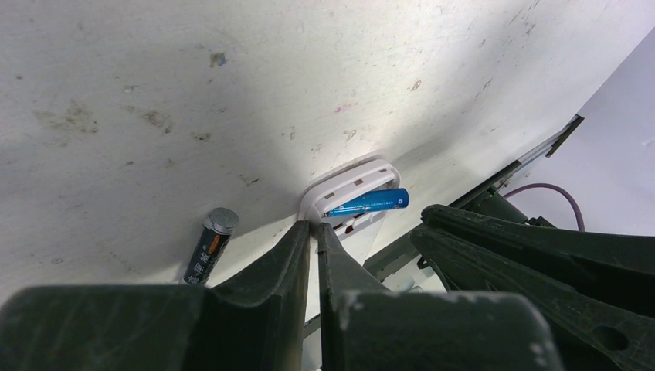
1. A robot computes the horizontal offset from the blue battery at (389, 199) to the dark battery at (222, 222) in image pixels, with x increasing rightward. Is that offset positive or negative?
negative
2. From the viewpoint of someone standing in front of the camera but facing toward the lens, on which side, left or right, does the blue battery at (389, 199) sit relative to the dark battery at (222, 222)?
left
